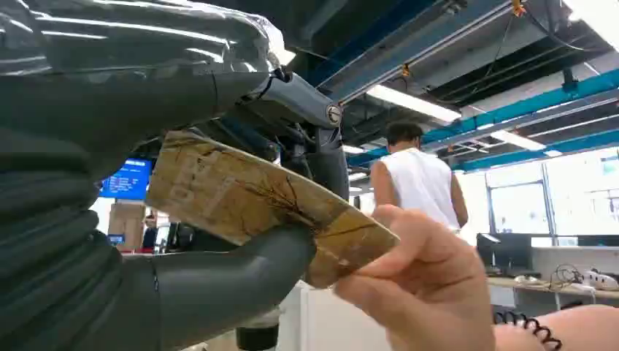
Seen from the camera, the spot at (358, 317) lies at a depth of 427 millimeters.
